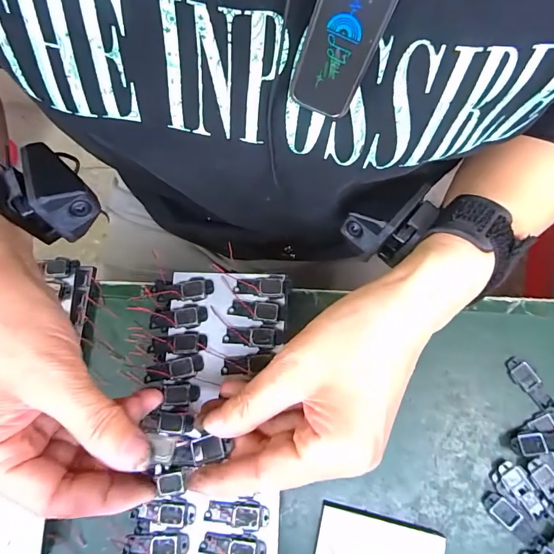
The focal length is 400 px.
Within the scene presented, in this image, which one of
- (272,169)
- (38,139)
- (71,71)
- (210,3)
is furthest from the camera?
(38,139)

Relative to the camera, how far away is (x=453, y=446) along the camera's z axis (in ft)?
0.927

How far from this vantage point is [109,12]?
6.46 inches

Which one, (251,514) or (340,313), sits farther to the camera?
(251,514)

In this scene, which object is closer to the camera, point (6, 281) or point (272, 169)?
point (6, 281)

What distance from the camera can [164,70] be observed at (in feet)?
0.602

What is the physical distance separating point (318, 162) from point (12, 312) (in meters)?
0.161

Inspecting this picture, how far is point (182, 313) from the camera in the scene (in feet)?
0.924

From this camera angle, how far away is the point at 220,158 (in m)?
0.222

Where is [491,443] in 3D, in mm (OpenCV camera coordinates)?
(149, 115, 281)

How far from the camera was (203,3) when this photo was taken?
0.159 metres

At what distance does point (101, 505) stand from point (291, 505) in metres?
0.142

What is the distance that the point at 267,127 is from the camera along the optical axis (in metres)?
0.200

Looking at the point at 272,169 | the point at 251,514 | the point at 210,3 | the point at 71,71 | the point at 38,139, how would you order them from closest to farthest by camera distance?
1. the point at 210,3
2. the point at 71,71
3. the point at 272,169
4. the point at 251,514
5. the point at 38,139

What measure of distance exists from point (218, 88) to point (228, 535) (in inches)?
10.07

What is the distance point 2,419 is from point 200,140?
0.518ft

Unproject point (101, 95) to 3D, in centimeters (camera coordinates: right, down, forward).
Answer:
(-8.4, -8.7, 19.3)

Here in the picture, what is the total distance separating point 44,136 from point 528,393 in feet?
1.425

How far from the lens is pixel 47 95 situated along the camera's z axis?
0.194 m

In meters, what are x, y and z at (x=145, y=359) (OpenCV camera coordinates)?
(-0.097, 0.060, 0.297)

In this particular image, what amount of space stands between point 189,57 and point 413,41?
9.5 centimetres

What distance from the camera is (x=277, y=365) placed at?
19.8 cm

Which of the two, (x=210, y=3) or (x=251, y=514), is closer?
(x=210, y=3)
